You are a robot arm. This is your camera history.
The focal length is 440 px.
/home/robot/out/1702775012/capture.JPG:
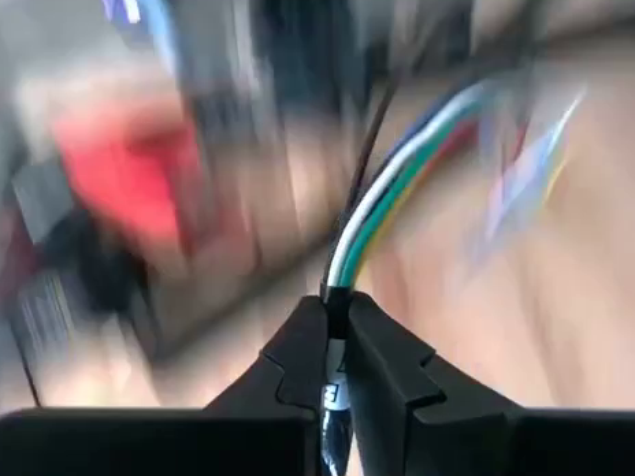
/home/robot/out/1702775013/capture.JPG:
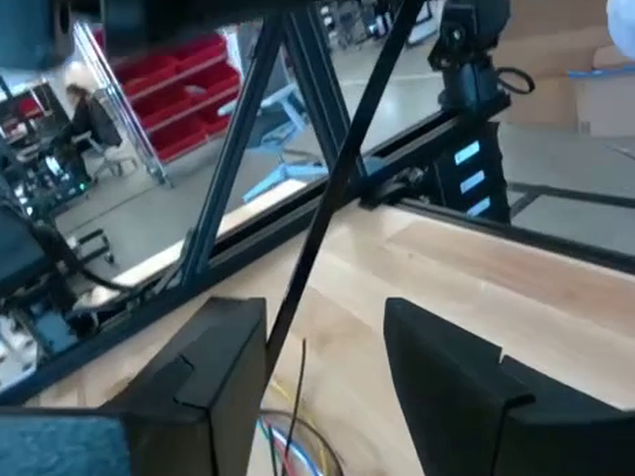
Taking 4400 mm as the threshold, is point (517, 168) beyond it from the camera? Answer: no
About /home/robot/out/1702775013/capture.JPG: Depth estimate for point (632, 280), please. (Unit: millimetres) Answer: around 299 mm
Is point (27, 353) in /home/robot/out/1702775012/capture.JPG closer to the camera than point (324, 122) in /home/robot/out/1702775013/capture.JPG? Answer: yes
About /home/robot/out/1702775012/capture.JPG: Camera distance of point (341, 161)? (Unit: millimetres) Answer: around 424 mm
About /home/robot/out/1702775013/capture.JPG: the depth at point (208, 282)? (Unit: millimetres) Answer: around 483 mm
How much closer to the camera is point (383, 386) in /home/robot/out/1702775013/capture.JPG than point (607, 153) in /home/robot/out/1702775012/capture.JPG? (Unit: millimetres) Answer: 100 mm
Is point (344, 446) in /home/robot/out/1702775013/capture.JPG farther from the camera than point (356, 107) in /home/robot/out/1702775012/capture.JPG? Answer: no
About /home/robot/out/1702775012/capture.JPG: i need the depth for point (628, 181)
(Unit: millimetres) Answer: around 377 mm
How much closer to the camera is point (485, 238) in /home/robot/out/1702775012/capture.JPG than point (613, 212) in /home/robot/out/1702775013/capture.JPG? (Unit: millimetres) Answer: 1398 mm
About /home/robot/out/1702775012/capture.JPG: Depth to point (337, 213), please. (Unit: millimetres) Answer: around 397 mm
